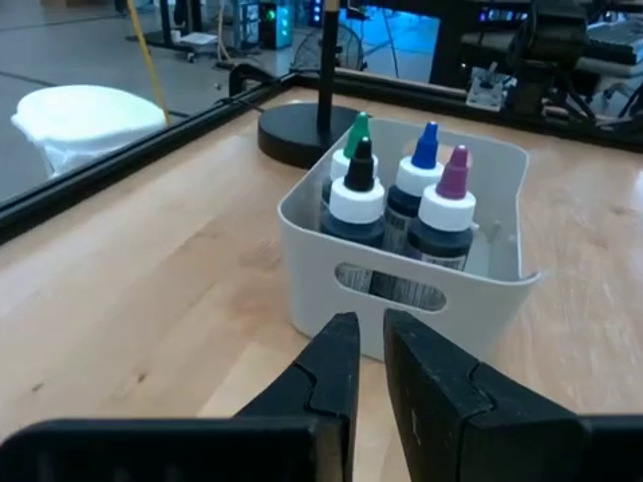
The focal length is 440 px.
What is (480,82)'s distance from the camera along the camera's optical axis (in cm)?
73.4

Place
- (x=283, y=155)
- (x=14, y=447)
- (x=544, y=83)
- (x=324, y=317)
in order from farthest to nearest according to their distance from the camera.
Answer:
(x=544, y=83)
(x=283, y=155)
(x=324, y=317)
(x=14, y=447)

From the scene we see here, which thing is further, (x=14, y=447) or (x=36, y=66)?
(x=36, y=66)

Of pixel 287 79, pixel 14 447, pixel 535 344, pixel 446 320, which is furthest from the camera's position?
pixel 287 79

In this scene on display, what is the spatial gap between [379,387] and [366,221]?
95 millimetres

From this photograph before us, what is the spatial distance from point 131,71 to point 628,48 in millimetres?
3692

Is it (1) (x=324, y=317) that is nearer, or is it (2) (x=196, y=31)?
(1) (x=324, y=317)

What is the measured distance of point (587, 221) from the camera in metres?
0.42

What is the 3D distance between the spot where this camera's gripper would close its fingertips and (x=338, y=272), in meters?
0.12

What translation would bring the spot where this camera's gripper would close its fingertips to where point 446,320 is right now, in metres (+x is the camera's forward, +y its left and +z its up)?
(0.110, -0.052, -0.020)

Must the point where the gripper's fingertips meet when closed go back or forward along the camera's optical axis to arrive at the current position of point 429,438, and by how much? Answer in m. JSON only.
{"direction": "back", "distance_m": 0.037}

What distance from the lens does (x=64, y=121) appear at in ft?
3.70

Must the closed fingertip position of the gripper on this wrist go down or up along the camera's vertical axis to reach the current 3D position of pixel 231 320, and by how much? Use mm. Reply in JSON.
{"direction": "down", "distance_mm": 30}

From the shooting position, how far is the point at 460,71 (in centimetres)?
101.4

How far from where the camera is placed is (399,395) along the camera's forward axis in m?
0.09

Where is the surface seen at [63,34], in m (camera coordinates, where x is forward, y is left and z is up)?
(4.518, 2.676, 2.148)

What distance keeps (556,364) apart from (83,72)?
4.10 m

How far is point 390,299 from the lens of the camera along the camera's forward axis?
0.789 feet

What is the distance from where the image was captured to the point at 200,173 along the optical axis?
1.445 ft

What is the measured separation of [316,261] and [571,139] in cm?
55.6

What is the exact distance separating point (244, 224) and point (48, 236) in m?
0.15

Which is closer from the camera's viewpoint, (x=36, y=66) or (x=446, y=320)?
(x=446, y=320)

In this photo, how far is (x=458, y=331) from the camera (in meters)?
0.22

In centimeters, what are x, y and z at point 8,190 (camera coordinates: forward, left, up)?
(195.1, 140.5, 22.5)

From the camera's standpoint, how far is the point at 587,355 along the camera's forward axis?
10.75 inches

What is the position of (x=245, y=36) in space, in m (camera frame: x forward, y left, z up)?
(4.401, 0.765, 2.065)

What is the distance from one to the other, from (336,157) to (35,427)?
0.23 m
